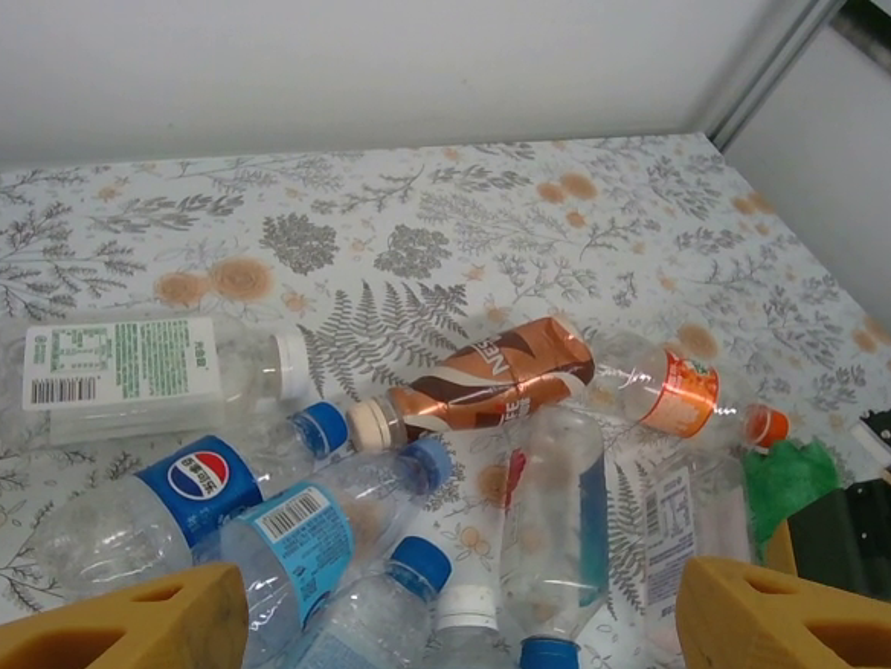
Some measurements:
The blue-labelled bottle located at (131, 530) left or right of gripper?
A: right
B: left
Answer: B: left
With a forward move of 3 inches, do the fingertips end up beyond where they'd be level with the blue label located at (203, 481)?
A: Yes
B: No
Answer: B: No
From the camera's perspective, does the hand sit right or left of the blue label?
A: left
B: right
Answer: B: right
